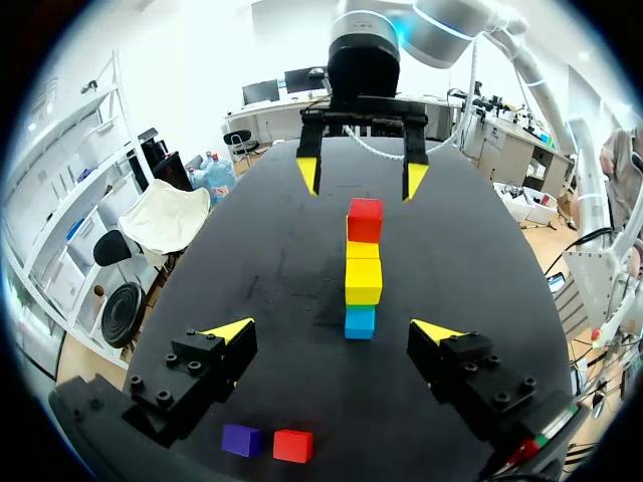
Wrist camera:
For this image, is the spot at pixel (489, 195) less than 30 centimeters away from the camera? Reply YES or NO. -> NO
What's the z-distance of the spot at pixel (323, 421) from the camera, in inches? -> 6.2 inches
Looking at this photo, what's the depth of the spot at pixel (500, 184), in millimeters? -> 1456 millimeters
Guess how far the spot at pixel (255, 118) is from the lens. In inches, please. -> 111.3 inches
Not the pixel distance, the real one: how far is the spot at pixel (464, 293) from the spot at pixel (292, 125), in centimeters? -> 335.7 centimeters
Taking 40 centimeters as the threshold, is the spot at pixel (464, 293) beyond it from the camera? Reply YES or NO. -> NO
